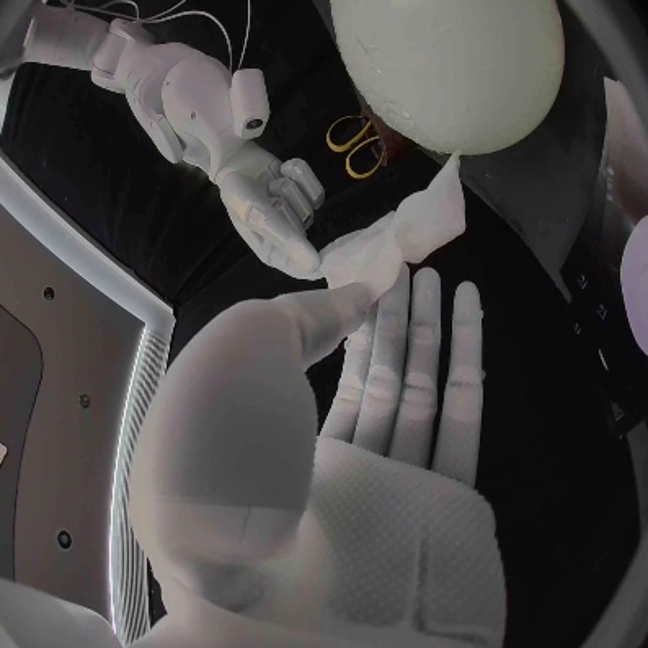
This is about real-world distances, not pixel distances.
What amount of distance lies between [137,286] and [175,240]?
0.457 metres

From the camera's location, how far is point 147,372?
1.151 meters

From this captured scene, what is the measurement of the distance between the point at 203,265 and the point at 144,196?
0.519 m

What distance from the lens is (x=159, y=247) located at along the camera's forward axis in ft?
3.753

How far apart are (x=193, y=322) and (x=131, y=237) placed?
0.632 metres

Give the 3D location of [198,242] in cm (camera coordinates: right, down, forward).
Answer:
(-77.0, -41.7, 120.0)

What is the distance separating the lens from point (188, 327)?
4.206ft

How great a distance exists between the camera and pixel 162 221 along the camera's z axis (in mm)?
1047

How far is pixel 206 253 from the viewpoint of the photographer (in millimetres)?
1266

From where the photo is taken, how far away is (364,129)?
310mm

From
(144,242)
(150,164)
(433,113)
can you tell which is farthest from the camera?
(144,242)

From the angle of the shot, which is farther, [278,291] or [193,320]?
[193,320]

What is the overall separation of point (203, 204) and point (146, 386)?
3.239 ft

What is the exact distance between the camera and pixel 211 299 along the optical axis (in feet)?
4.022

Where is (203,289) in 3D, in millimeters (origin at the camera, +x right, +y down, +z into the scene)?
(-803, -192, 1333)

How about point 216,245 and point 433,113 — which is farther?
point 216,245

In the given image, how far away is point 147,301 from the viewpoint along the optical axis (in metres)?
1.277
